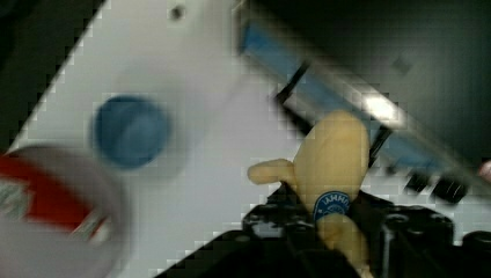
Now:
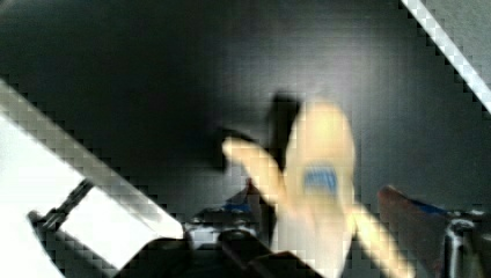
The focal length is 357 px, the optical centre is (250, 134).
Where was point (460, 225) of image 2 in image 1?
on the gripper
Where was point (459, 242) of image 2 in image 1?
on the gripper
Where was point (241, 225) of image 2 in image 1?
on the gripper
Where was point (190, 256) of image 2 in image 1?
on the gripper
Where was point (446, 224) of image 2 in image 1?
on the gripper
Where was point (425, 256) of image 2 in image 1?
on the gripper
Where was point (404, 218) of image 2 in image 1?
on the gripper
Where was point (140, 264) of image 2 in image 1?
on the gripper
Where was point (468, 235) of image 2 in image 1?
on the gripper
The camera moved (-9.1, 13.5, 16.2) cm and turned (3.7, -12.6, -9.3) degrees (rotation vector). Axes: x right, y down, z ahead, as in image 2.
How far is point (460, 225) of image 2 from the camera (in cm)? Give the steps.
In image 1: it moves with the camera, so can't triangulate
Depth by eye ~ 12.2 cm
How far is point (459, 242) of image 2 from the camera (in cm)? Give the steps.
In image 1: it moves with the camera, so can't triangulate
Depth by eye ~ 11.5 cm
